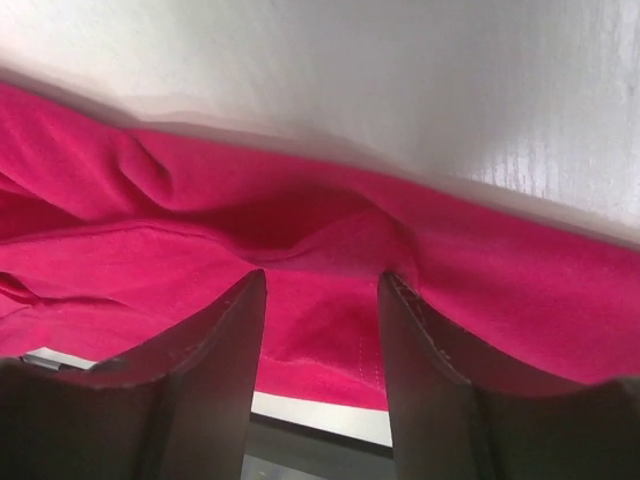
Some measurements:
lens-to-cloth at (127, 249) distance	16.2 centimetres.
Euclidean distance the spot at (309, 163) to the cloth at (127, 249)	7.6 centimetres.
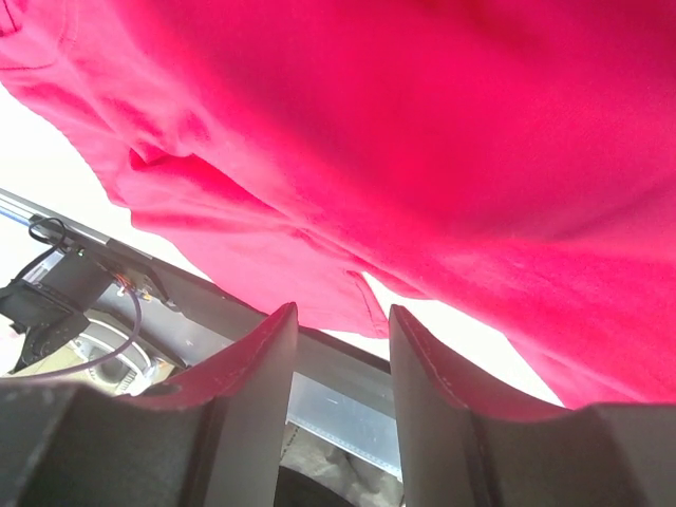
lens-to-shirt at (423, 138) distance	15.1 centimetres.
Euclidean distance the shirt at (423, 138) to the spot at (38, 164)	37.6 centimetres.
